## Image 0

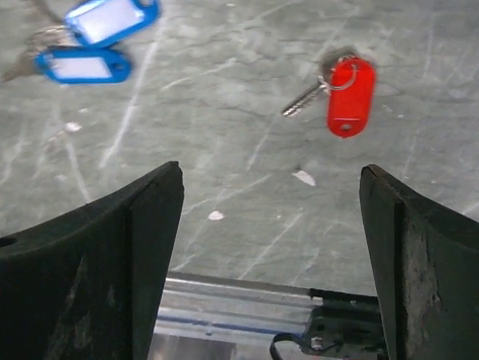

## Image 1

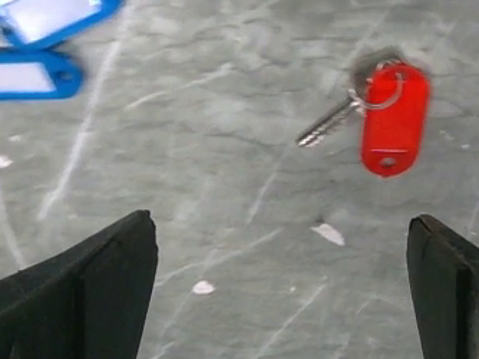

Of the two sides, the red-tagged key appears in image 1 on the right.
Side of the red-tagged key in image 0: right.
